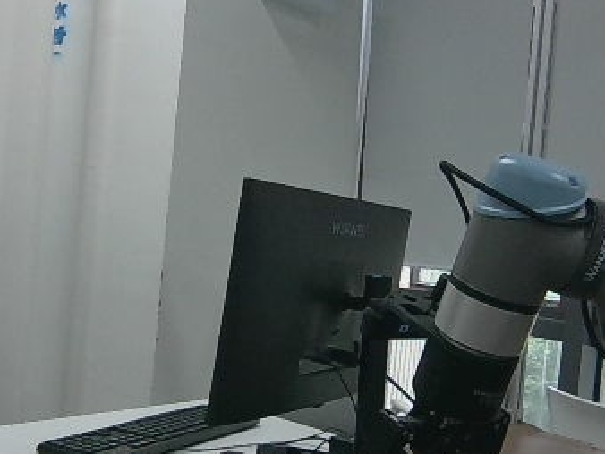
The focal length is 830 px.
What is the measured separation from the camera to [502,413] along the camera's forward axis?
0.698m

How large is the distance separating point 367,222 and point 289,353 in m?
0.277

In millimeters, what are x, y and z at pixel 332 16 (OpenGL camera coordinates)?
(103, 737, -2943)

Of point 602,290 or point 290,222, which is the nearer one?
point 602,290

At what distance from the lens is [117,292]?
247.3cm

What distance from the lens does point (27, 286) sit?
2.575 m

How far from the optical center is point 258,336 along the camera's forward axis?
1076 mm

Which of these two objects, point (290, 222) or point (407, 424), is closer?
point (407, 424)

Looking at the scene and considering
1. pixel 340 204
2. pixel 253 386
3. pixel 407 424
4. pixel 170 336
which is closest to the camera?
pixel 407 424

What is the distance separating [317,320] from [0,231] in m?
1.757

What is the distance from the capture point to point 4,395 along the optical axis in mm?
2605

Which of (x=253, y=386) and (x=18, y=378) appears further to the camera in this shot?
(x=18, y=378)

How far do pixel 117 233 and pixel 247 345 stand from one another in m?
1.515

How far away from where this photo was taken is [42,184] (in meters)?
2.515

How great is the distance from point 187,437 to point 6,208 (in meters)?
1.525

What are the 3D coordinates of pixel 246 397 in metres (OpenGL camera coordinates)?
(-0.073, -0.223, -1.074)

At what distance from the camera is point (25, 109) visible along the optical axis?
263.7cm

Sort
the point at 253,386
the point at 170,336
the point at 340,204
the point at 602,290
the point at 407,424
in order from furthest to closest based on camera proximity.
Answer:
the point at 170,336 > the point at 340,204 > the point at 253,386 > the point at 407,424 > the point at 602,290

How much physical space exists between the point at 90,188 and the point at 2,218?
336 mm

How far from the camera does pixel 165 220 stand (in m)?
2.386

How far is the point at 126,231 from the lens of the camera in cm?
246.9

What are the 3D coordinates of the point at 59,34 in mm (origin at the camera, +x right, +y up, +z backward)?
(-724, 574, -2487)

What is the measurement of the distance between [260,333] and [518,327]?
49.5 cm
